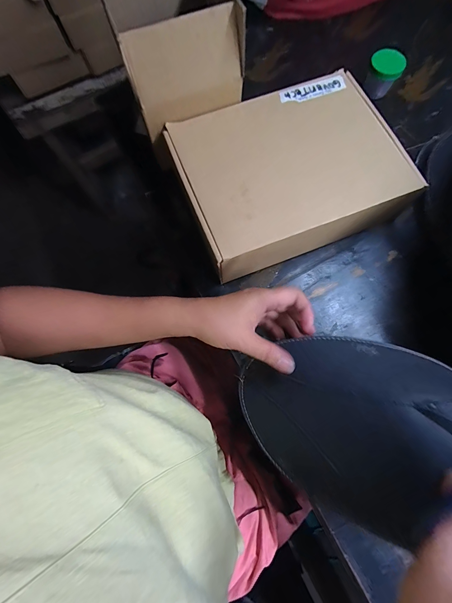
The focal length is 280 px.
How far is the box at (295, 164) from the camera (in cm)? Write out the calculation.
Edge pixels: (193, 209), (392, 132)
Actual span ≈ 29.0 cm
Apparent span = √((392 - 193)² + (209 - 132)²) = 213 px
Depth = focal length × actual span / apparent span = 280 × 29.0 / 213 = 38.1 cm
